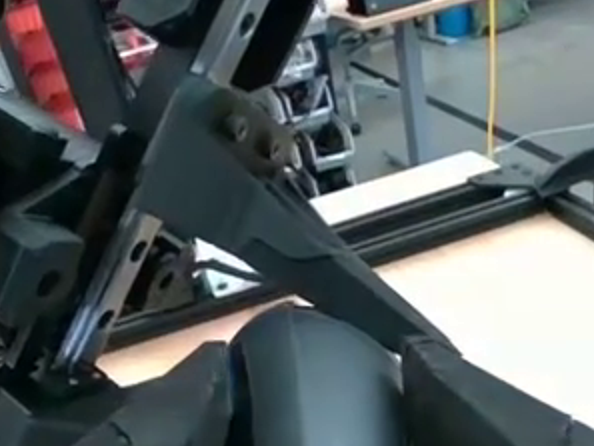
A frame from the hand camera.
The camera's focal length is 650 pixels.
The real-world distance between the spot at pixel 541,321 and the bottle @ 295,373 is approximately 44.8 cm.
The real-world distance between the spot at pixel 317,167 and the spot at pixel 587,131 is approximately 130.8 cm.
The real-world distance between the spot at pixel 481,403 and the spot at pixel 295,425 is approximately 2.4 cm.
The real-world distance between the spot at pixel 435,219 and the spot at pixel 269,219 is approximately 51.3 cm.
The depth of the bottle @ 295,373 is 9.7 cm.
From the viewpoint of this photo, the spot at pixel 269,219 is 14.1 cm away.
